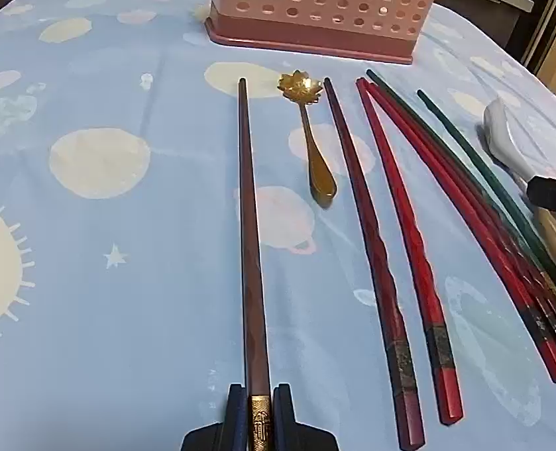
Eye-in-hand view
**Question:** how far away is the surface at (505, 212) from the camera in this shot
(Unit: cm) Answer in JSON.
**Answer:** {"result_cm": 22.0}

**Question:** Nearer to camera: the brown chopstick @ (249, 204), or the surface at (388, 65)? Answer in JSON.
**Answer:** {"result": "brown chopstick @ (249, 204)"}

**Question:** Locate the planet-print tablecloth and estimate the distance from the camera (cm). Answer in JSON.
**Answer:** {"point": [6, 230], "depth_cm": 14.6}

